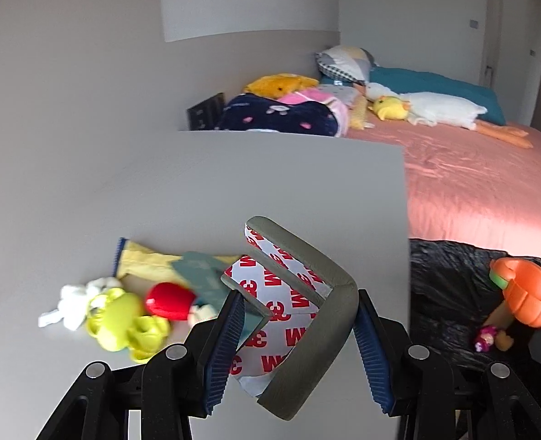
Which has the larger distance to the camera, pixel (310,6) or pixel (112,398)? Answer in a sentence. Pixel (310,6) is further.
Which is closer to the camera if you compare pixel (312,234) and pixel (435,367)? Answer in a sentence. Pixel (435,367) is nearer the lens.
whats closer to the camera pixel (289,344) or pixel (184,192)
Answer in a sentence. Pixel (289,344) is nearer.
